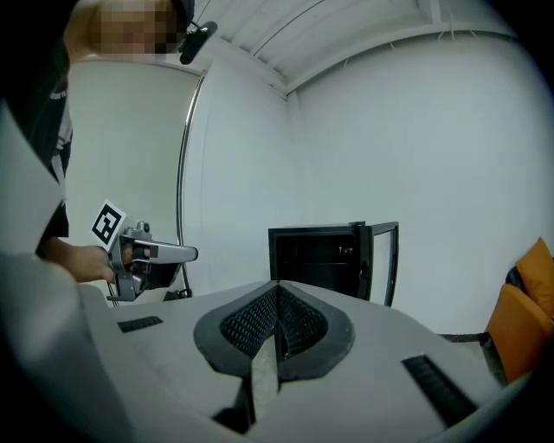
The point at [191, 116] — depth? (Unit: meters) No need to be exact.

0.67 m.

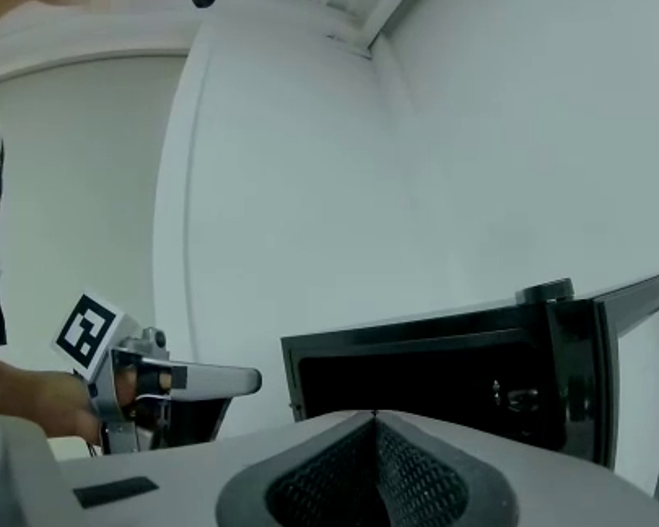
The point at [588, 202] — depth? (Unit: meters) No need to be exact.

0.45 m.

